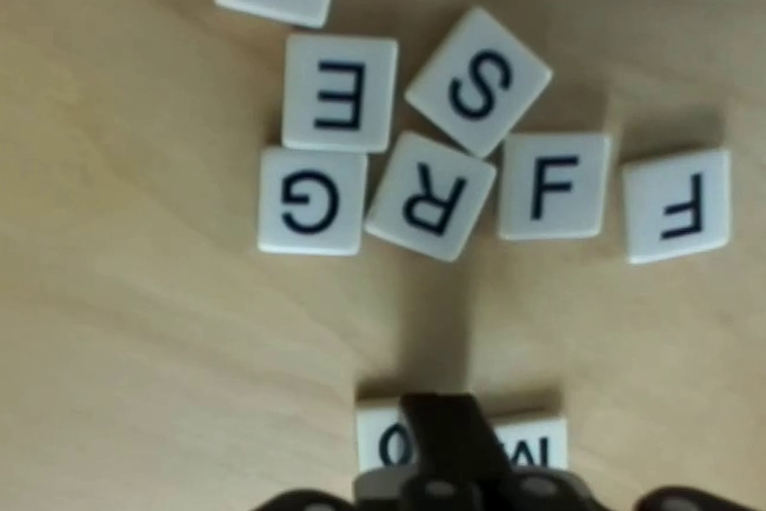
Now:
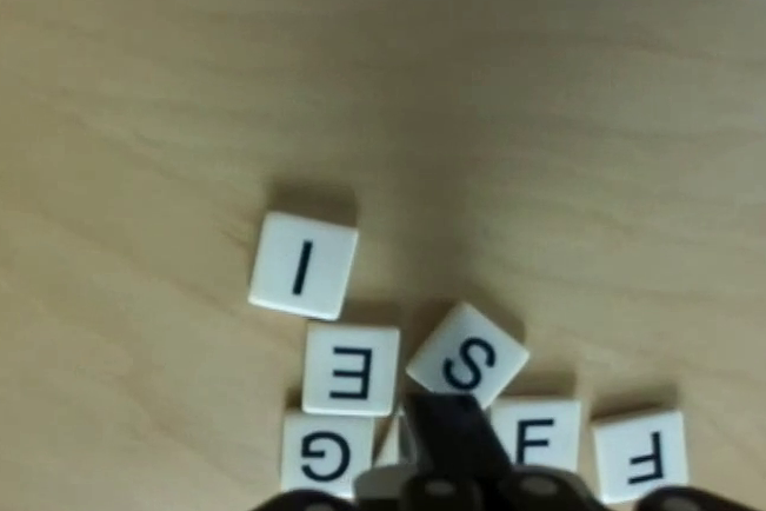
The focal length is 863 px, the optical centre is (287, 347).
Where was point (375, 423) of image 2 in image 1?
[368, 161]
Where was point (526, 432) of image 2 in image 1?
[545, 173]
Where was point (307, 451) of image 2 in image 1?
[288, 196]
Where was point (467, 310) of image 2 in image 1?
[479, 16]
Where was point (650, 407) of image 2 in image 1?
[690, 147]
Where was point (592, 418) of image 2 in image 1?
[622, 160]
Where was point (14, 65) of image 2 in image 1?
out of view
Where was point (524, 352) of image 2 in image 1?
[545, 71]
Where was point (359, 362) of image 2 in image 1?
[349, 81]
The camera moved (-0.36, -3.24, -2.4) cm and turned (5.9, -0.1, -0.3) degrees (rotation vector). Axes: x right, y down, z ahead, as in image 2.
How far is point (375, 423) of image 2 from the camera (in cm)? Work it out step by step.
In image 1: (368, 161)
Lens distortion: small
Corrected for the turn = (368, 161) rotated by (-5.9, 0.1, 0.3) degrees = (369, 253)
Disparity in y = 253 - 423 = -170 px
Pixels from centre = 253 - 347 = -94 px
Depth = (focal length * move down - pixels from centre * move ahead) / disparity = (863 * (-3.24) - (-94) * (-2.4)) / (-170) = (-2796.12 - 225.6) / (-170) = -3021.72 / (-170) = 17.8 cm
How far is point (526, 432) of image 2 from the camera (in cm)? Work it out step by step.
In image 1: (545, 173)
Lens distortion: small
Corrected for the turn = (545, 173) rotated by (-5.9, 0.1, 0.3) degrees = (543, 265)
Disparity in y = 265 - 432 = -167 px
Pixels from centre = 265 - 347 = -82 px
Depth = (focal length * move down - pixels from centre * move ahead) / disparity = (863 * (-3.24) - (-82) * (-2.4)) / (-167) = (-2796.12 - 196.8) / (-167) = -2992.92 / (-167) = 17.9 cm
